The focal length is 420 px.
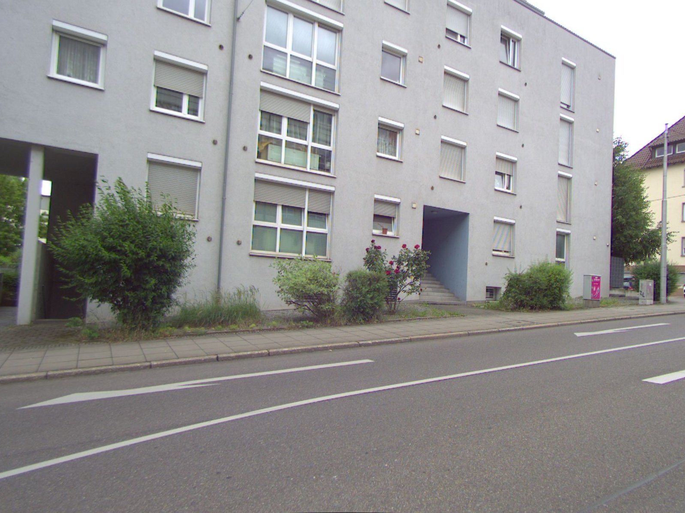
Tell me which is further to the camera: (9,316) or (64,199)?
(64,199)

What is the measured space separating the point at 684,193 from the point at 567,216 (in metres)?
24.0

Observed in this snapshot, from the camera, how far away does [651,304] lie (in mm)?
17488

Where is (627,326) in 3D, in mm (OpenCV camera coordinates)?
(7801, 1836, 11453)

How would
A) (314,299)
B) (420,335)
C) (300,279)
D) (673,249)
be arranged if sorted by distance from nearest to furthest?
(420,335) < (300,279) < (314,299) < (673,249)

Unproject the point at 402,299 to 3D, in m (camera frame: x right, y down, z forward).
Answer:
(2.22, 1.54, 15.63)

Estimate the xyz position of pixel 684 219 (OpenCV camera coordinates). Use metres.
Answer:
(29.49, -3.06, 36.09)

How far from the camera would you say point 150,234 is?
8.84m

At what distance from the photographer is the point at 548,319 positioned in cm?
1267

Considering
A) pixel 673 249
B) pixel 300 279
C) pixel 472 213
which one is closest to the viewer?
pixel 300 279

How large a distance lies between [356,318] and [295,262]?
7.34ft

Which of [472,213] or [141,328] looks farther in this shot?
[472,213]

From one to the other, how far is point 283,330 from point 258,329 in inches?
25.0

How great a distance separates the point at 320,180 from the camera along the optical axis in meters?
14.0

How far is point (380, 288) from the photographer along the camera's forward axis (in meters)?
12.1

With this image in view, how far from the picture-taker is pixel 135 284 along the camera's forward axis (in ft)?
29.3

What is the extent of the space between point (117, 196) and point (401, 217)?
975 centimetres

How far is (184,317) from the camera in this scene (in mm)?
10175

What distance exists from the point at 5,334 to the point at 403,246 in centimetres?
1171

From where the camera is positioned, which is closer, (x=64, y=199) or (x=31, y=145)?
(x=31, y=145)

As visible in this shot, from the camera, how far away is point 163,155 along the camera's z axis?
11586 mm

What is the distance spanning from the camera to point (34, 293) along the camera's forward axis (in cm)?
1157

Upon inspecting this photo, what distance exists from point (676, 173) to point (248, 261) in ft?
134
